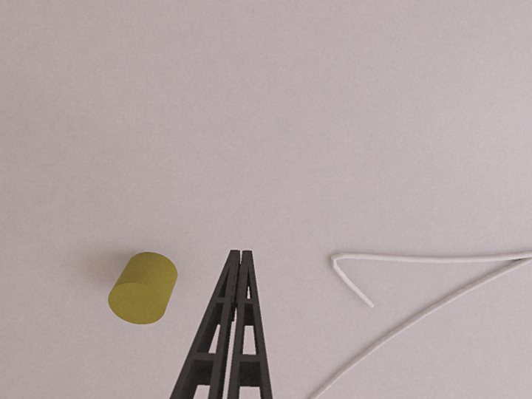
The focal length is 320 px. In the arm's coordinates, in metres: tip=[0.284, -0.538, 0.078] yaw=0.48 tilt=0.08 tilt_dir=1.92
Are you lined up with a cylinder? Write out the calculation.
Cylinder: pixel (143, 288)
Spot straight below the gripper: (249, 193)
Gap right in the picture ≈ -0.059 m
Gap up in the picture ≈ -0.048 m
Picture right, in the arm's axes = (cos(yaw), sin(yaw)) = (cos(0.48), sin(0.48)) = (0.887, 0.462)
Picture up, in the arm's axes = (-sin(yaw), cos(yaw)) = (-0.462, 0.887)
Move = gap right × picture right + gap up × picture up = -0.059 × (0.887, 0.462) + (-0.048) × (-0.462, 0.887) = (-0.030, -0.070) m
Goal = tip + move = (0.284, -0.538) + (-0.030, -0.070) = (0.254, -0.608) m
Length of the move = √((-0.030)² + (-0.070)²) = 0.076 m
Lined up (within 0.02 m)? 0.076 ≥ 0.02, so no
